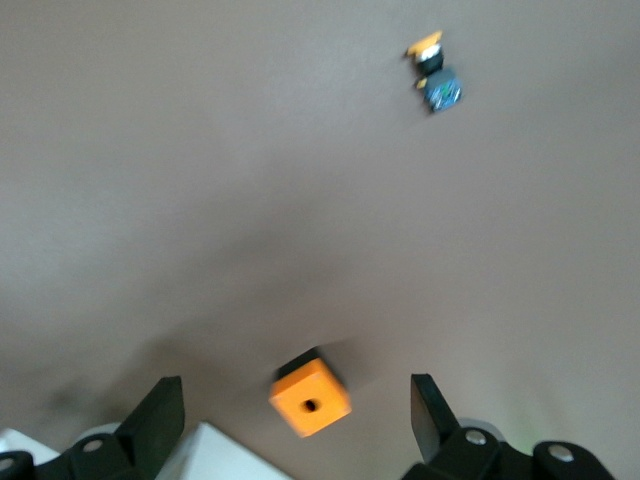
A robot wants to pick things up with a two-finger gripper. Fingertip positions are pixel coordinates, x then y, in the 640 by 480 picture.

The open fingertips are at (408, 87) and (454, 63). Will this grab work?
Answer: Yes

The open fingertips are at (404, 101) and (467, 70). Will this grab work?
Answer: Yes

